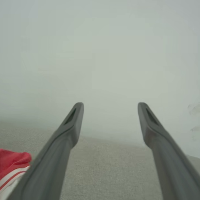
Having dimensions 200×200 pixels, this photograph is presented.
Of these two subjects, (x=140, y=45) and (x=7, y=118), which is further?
(x=7, y=118)

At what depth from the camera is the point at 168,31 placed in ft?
1.562

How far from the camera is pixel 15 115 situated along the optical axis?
654mm

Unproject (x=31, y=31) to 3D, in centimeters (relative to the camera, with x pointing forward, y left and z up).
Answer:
(54.4, 27.3, 27.6)

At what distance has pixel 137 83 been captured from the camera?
0.538 metres

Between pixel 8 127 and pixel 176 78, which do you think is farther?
pixel 176 78

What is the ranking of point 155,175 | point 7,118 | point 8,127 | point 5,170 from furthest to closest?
point 7,118
point 8,127
point 155,175
point 5,170

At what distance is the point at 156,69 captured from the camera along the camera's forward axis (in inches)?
20.29

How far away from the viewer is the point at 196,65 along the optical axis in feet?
1.612

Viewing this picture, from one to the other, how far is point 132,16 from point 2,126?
1.938 feet

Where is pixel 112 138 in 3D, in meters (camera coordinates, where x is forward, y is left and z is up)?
(0.618, -0.058, -0.174)

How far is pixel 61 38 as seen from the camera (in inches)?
21.08

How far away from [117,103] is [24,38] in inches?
18.38

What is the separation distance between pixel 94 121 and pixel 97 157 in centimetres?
26.2

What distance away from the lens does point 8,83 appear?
61.6cm

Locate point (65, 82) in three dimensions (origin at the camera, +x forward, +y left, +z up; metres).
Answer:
(0.578, 0.144, 0.076)

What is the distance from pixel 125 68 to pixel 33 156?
419mm

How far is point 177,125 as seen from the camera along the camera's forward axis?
56.1cm

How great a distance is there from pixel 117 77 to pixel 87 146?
0.956 feet

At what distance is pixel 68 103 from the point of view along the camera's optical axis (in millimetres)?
601

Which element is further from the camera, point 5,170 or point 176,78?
point 176,78

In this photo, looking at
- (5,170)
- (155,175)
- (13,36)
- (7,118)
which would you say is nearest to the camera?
(5,170)

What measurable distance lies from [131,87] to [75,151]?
1.073 feet
